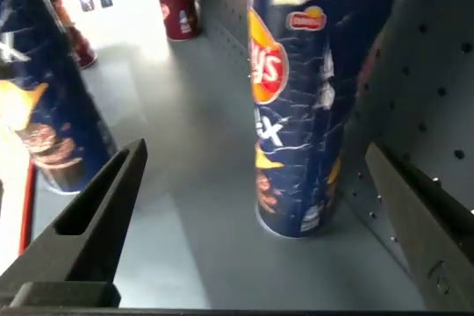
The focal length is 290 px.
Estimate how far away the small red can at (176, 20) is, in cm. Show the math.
Actual size ≈ 6.1 cm
Edges: (163, 20), (198, 20)
Size in pixels = 198 - 163 = 35 px
Distance from the camera = focal length * actual size / size in pixels = 290 * 6.1 / 35 = 50.5 cm
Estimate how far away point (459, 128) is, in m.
0.150
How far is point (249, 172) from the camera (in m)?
0.307
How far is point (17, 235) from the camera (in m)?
0.282
